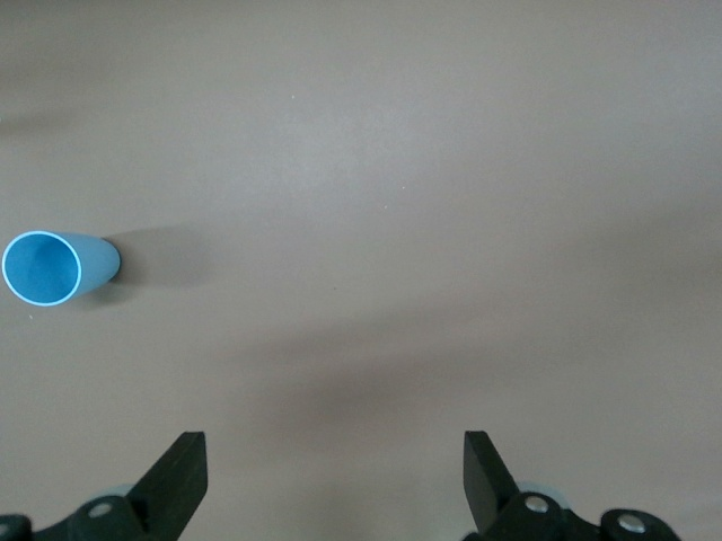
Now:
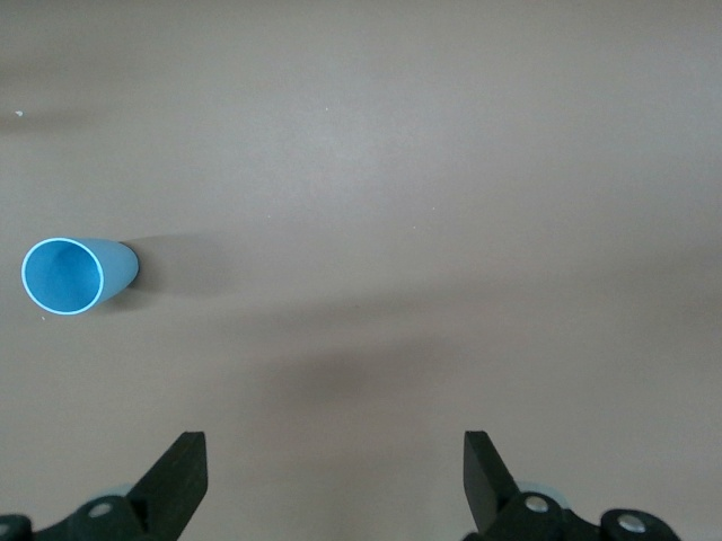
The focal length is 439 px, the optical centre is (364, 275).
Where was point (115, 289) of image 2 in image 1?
[96, 282]
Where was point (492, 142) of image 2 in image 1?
[457, 121]
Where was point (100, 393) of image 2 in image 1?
[88, 387]
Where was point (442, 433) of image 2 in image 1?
[427, 413]
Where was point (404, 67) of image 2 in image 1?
[367, 52]
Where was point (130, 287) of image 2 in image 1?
[112, 281]
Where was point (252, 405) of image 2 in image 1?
[236, 392]
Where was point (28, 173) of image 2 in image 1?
[10, 174]
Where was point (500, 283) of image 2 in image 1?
[475, 260]
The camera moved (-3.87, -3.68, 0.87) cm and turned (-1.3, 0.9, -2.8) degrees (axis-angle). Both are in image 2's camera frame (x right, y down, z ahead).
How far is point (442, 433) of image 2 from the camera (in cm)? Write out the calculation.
In image 1: (427, 413)
Lens distortion: small
Corrected for the turn = (427, 413) rotated by (1.3, -0.9, 2.8) degrees = (413, 405)
Parallax in x = 413 − 442 = -29 px
Pixels from centre = 413 − 364 = 49 px
Depth = (focal length × move right − pixels from centre × move ahead) / parallax = (439 × (-3.87) − 49 × 0.87) / (-29) = (-1698.93 − 42.63) / (-29) = -1741.56 / (-29) = 60.1 cm
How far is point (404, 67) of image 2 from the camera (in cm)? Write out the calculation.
In image 1: (367, 52)
Lens distortion: small
Corrected for the turn = (367, 52) rotated by (1.3, -0.9, 2.8) degrees = (371, 40)
Parallax in x = 371 − 404 = -33 px
Pixels from centre = 371 − 364 = 7 px
Depth = (focal length × move right − pixels from centre × move ahead) / parallax = (439 × (-3.87) − 7 × 0.87) / (-33) = (-1698.93 − 6.09) / (-33) = -1705.02 / (-33) = 51.7 cm
